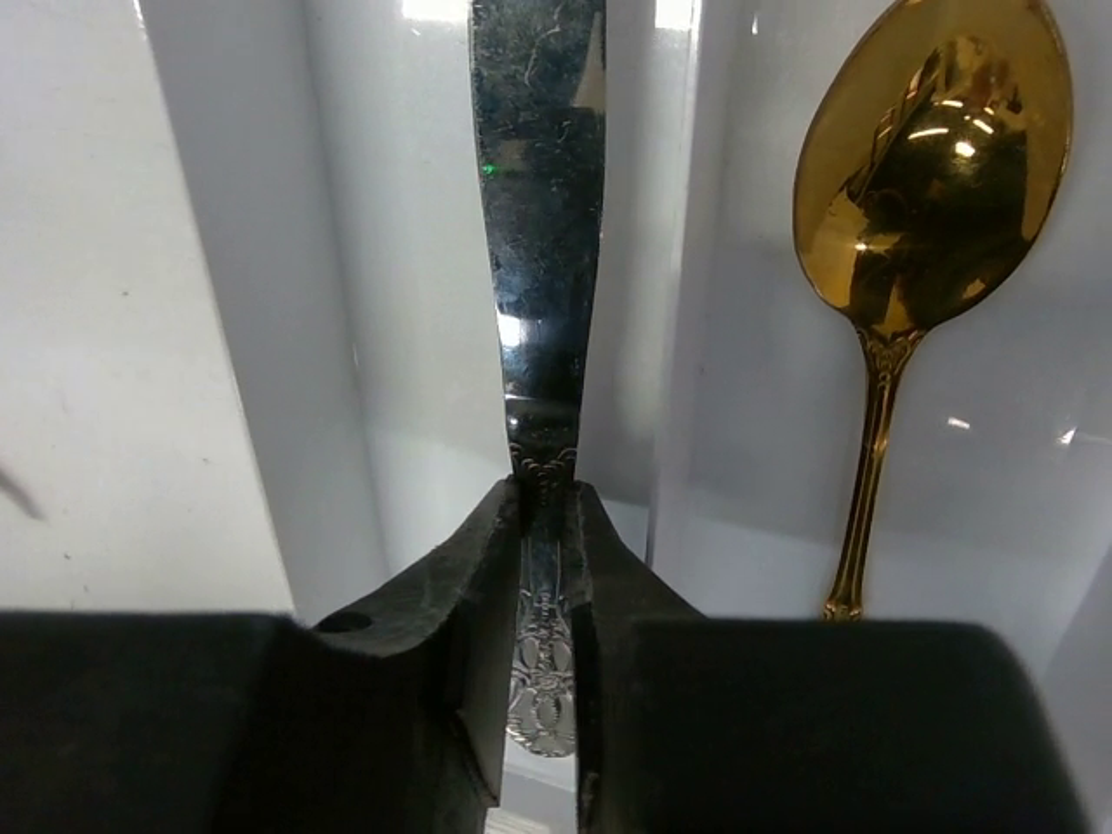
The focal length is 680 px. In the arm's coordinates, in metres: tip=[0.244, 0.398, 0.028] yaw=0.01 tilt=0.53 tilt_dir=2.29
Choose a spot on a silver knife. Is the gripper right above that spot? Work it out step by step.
Silver knife: pixel (539, 51)
Where the gripper would land: (544, 499)
Error right in the picture ~ 0.006 m
Error up in the picture ~ 0.087 m
Picture right, in the arm's axes = (cos(yaw), sin(yaw)) = (cos(0.01), sin(0.01)) = (1.000, 0.010)
Picture up, in the arm's axes = (-sin(yaw), cos(yaw)) = (-0.010, 1.000)
Move = error right * picture right + error up * picture up = 0.006 * (1.000, 0.010) + 0.087 * (-0.010, 1.000) = (0.005, 0.087) m
Target = tip + move = (0.244, 0.398) + (0.005, 0.087) = (0.249, 0.485) m
Length of the move = sqrt(0.005**2 + 0.087**2) = 0.087 m
Lined up (within 0.02 m)? 0.087 >= 0.02, so no
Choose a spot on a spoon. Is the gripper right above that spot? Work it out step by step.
Spoon: pixel (935, 148)
Where the gripper would land: (544, 499)
Error right in the picture ~ 0.060 m
Error up in the picture ~ 0.076 m
Picture right, in the arm's axes = (cos(yaw), sin(yaw)) = (cos(0.01), sin(0.01)) = (1.000, 0.010)
Picture up, in the arm's axes = (-sin(yaw), cos(yaw)) = (-0.010, 1.000)
Move = error right * picture right + error up * picture up = 0.060 * (1.000, 0.010) + 0.076 * (-0.010, 1.000) = (0.059, 0.077) m
Target = tip + move = (0.244, 0.398) + (0.059, 0.077) = (0.303, 0.475) m
Length of the move = sqrt(0.059**2 + 0.077**2) = 0.097 m
Lined up (within 0.02 m)? 0.097 >= 0.02, so no
